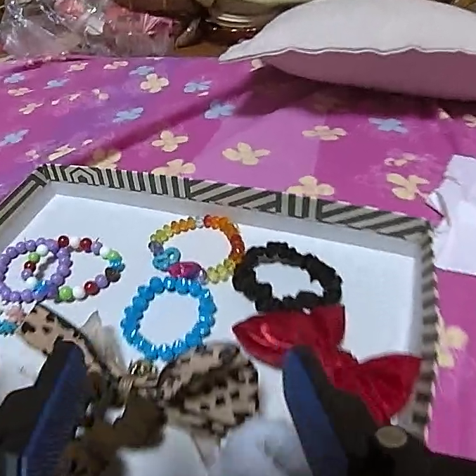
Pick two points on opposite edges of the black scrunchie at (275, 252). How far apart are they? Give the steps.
Physical span ≈ 7.2 cm
Opposite edges: (232, 279), (338, 273)
Span in the image = √((338 − 232)² + (279 − 273)²) = 106 px
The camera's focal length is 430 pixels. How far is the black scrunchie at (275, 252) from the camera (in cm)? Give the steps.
Depth = focal length × physical span / span in the image = 430 × 7.2 / 106 = 29.2 cm
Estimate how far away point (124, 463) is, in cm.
20.8
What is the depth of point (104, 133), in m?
0.490
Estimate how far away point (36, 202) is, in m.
0.382
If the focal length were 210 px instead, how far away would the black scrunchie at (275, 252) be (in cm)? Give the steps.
Depth = focal length × physical span / span in the image = 210 × 7.2 / 106 = 14.3 cm
